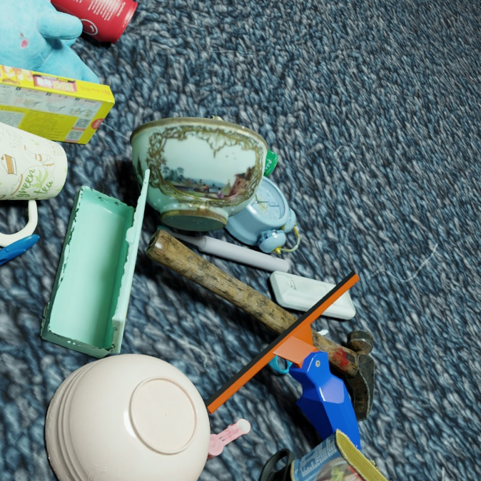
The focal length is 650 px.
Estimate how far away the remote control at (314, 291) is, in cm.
84.1
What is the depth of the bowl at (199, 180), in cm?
73.6
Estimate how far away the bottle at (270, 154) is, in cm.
90.0
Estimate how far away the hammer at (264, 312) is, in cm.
74.1
